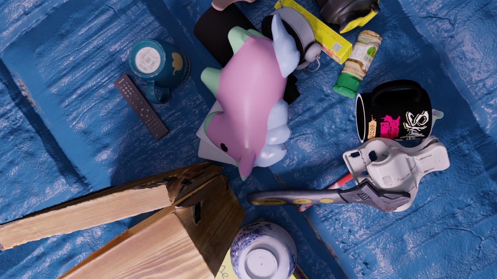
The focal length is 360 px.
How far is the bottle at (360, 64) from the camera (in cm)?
60.3
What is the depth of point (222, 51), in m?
0.561
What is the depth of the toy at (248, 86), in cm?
51.8
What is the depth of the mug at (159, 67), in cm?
61.7
